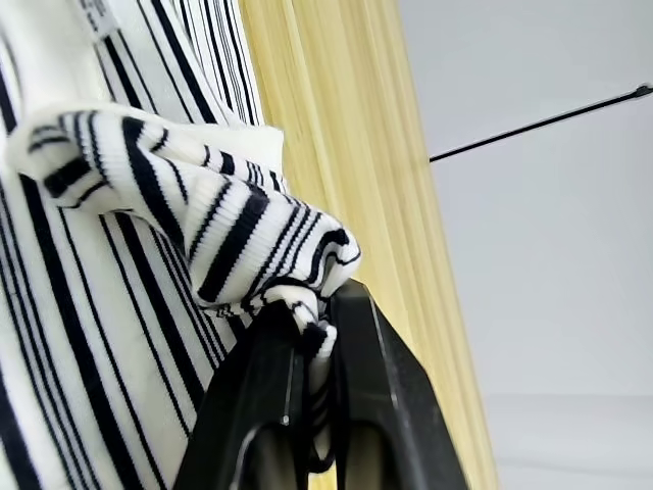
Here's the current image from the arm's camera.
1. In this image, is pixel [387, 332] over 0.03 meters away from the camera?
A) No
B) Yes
B
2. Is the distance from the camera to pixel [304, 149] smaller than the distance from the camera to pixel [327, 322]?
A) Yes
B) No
B
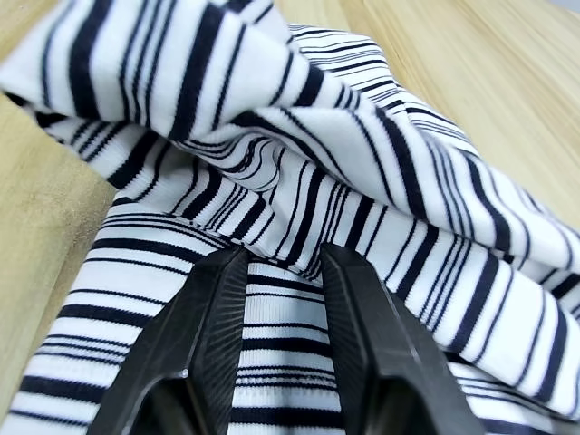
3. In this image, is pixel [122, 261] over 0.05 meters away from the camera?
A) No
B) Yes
B
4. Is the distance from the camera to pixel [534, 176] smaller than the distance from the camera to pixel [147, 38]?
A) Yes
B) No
B
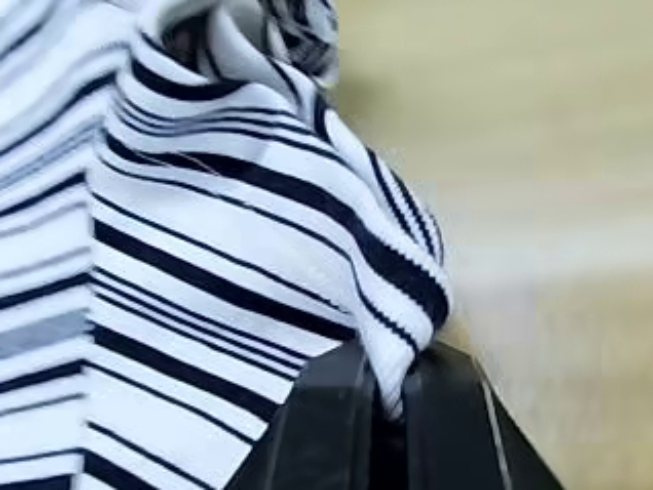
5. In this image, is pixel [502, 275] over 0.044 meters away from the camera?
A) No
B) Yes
B
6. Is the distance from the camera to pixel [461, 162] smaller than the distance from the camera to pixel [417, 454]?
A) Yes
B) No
B
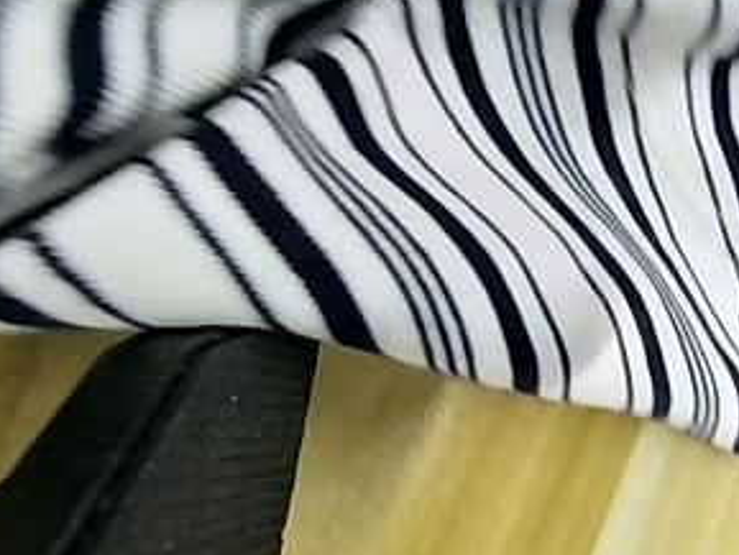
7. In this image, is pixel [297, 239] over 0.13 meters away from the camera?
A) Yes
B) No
B
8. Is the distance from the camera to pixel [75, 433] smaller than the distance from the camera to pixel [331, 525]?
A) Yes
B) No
A
